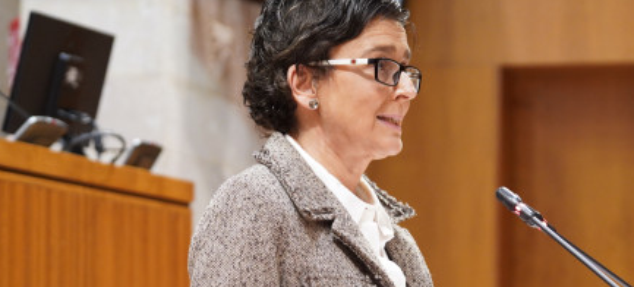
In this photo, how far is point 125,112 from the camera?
8.07 metres

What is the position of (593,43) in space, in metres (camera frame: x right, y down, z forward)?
(1.18, -0.43, 9.69)

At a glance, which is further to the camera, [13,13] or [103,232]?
[13,13]

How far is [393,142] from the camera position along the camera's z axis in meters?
3.41

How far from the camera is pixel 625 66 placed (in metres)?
9.79

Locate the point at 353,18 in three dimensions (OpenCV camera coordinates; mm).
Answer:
(54, -184, 3347)

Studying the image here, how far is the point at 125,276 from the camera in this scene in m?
5.70

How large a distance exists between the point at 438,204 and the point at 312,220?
6.84 metres

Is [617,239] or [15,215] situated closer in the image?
[15,215]

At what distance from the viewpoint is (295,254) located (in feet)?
10.0

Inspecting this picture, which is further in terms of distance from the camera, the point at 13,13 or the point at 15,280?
the point at 13,13

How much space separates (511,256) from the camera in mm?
10231

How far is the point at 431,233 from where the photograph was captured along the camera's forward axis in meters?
9.94

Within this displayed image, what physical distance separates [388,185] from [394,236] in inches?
262

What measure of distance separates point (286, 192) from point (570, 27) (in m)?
6.67

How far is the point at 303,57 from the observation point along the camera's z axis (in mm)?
3348

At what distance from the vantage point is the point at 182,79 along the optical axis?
8091 millimetres

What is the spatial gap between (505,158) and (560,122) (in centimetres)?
29

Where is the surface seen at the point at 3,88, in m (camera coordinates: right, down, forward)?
(-1.31, -0.23, 9.50)

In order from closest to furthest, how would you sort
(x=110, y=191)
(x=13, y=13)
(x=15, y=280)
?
(x=15, y=280)
(x=110, y=191)
(x=13, y=13)

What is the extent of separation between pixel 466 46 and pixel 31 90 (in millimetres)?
3698

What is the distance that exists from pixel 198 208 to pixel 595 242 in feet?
7.52

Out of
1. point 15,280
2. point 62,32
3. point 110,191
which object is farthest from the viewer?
point 62,32
